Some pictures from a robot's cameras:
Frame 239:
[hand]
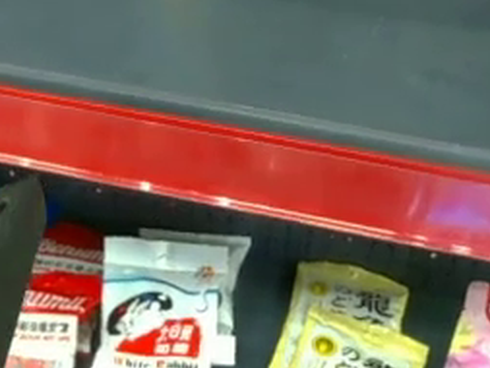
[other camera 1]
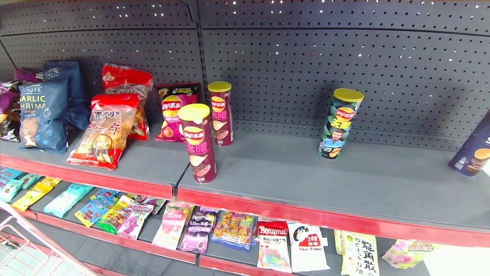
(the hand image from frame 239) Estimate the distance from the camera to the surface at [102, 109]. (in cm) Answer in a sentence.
As far as I can tell, the surface at [102, 109] is 31.6 cm from the camera.
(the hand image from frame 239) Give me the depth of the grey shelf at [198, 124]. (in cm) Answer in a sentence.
The grey shelf at [198, 124] has a depth from the camera of 31.0 cm.
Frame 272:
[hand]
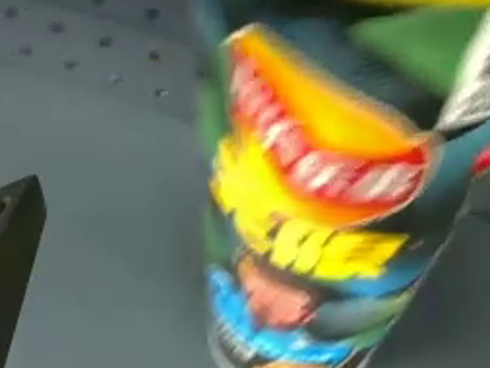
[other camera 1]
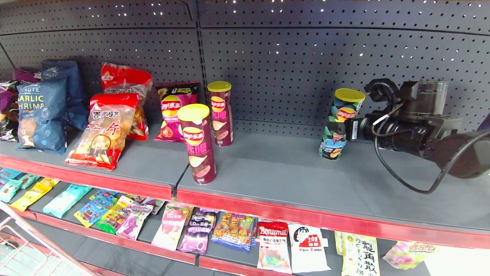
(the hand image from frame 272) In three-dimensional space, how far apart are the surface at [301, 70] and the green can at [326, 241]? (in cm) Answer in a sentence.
distance from the surface at [301, 70] to the green can at [326, 241] is roughly 4.4 cm
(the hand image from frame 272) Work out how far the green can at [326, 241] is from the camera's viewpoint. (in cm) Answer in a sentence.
As far as I can tell, the green can at [326, 241] is 13.2 cm from the camera.
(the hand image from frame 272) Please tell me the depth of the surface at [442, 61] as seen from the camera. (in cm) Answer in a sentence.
From the lens, the surface at [442, 61] is about 9.1 cm away.
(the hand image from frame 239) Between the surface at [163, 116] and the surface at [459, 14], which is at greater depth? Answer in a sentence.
Comparing the surface at [459, 14] and the surface at [163, 116], the more distant object is the surface at [459, 14].
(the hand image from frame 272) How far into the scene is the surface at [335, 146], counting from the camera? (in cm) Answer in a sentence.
In camera coordinates, the surface at [335, 146] has a depth of 10.9 cm.
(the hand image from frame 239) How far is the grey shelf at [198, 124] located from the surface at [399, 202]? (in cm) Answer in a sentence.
Taking depth into account, the grey shelf at [198, 124] and the surface at [399, 202] are 10.2 cm apart.
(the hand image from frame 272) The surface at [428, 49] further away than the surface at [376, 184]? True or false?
false
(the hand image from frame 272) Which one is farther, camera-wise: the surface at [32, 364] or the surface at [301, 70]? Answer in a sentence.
Measured from the camera, the farther of the surface at [32, 364] and the surface at [301, 70] is the surface at [32, 364].
